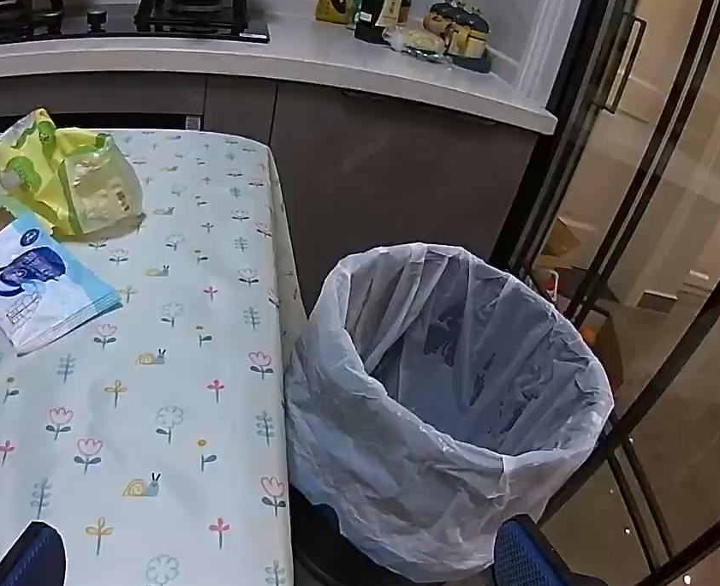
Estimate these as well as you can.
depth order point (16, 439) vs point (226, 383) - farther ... point (226, 383)
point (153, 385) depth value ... 12.4 inches
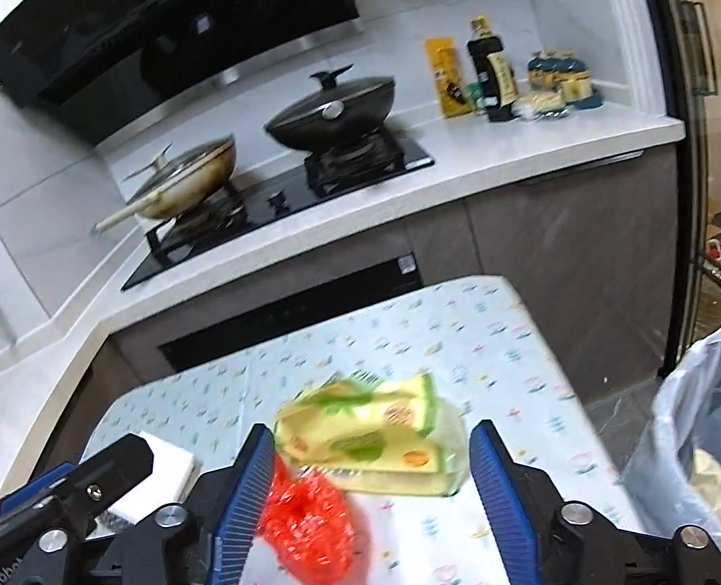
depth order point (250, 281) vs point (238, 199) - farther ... point (238, 199)
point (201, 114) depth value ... 45.6 inches
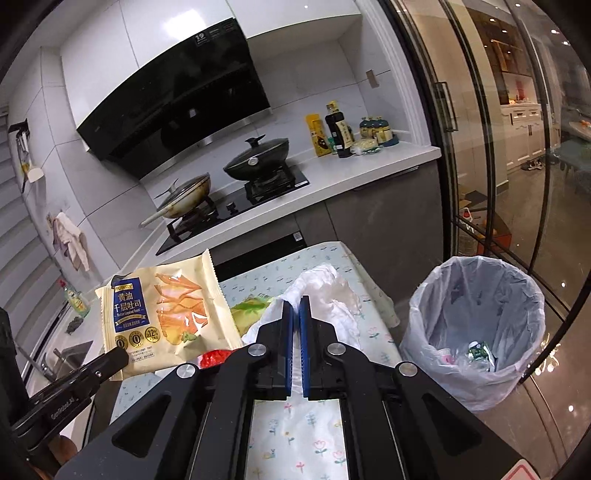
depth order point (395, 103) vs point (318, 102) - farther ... point (318, 102)
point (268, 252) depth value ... 34.7 inches
